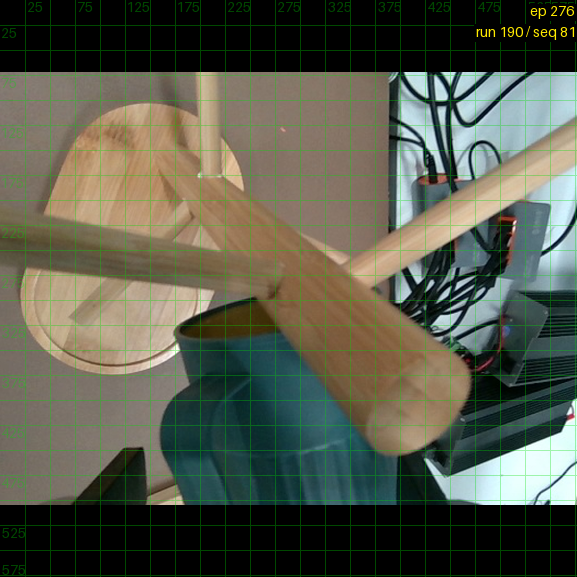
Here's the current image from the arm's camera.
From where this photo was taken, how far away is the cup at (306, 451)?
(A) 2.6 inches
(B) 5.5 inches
B
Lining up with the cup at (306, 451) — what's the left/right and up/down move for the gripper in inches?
Right by 0.5 inches, up by 0.8 inches
